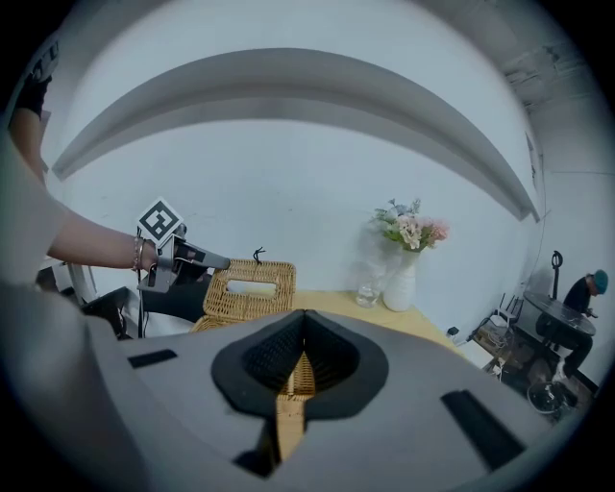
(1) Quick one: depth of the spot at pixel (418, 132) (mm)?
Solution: 433
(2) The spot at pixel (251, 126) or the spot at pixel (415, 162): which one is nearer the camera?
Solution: spot at pixel (251, 126)
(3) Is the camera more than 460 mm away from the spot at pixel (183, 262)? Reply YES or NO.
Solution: NO.
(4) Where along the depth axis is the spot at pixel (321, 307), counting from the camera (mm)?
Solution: 433
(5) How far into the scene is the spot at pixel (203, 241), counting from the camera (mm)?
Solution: 454
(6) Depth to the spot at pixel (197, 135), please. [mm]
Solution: 376
